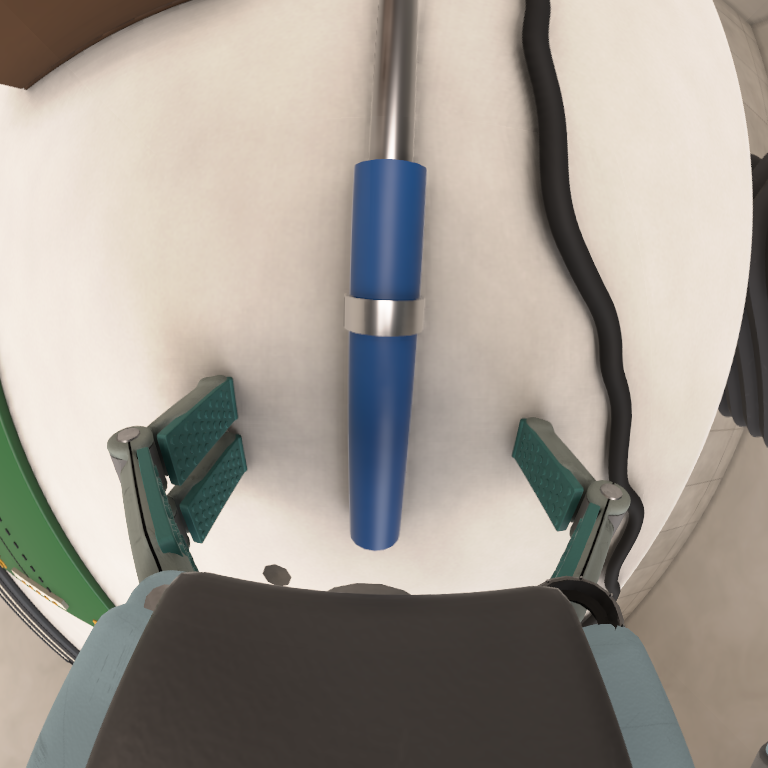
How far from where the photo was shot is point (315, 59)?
0.080m

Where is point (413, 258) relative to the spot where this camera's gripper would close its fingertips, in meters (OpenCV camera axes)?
(0.011, -0.056, -0.040)

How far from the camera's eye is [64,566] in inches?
7.16

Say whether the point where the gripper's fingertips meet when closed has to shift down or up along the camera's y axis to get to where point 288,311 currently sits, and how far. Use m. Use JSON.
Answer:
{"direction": "up", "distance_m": 0.046}

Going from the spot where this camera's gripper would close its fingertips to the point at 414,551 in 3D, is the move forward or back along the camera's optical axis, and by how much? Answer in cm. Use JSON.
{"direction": "forward", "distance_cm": 2.9}

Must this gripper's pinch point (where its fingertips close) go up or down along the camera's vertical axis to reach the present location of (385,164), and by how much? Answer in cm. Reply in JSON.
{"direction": "up", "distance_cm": 8.0}

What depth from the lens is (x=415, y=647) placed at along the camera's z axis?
0.053ft

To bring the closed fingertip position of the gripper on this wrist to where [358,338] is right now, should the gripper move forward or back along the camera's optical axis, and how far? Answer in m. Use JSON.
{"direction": "back", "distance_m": 0.031}

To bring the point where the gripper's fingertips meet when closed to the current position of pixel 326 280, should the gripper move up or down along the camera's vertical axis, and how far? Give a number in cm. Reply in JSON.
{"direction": "up", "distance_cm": 5.6}

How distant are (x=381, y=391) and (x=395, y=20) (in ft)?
0.412

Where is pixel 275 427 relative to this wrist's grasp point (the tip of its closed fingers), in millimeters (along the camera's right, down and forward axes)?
(-42, -3, 2)

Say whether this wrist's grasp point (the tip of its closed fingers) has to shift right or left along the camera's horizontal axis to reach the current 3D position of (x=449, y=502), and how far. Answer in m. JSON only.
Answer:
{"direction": "right", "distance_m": 0.032}

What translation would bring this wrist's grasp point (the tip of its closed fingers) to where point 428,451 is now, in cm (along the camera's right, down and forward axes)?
(2.1, 0.7, 0.6)

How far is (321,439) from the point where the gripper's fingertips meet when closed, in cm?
2.3

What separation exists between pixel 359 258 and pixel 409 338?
0.091 feet

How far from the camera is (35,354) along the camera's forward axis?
0.395 feet

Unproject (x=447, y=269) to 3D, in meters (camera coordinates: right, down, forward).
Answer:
(0.022, -0.039, 0.110)

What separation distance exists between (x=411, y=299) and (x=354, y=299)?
16mm

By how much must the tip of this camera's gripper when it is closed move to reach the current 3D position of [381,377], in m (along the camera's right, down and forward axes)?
(0.002, -0.023, -0.030)

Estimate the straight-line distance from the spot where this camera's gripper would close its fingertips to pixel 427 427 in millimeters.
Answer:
20
